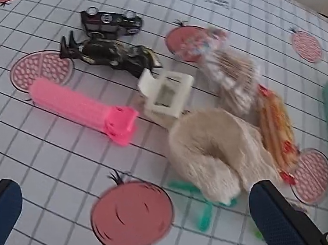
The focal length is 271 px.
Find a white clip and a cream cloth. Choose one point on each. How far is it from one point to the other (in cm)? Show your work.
White clip: at (166, 93), depth ≈ 26.0 cm
Cream cloth: at (217, 150), depth ≈ 22.0 cm
Offset across the image ≈ 6.3 cm
Depth offset = 26.0 - 22.0 = 4.0 cm
Total distance = √(offset across the image² + depth offset²) = √(6.3² + 4.0²) = 7.5 cm
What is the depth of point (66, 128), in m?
0.259
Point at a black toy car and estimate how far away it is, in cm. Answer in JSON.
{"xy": [111, 21], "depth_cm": 30.0}
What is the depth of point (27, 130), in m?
0.254
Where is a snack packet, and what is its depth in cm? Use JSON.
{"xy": [278, 131], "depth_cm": 23.9}
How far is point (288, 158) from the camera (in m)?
0.229
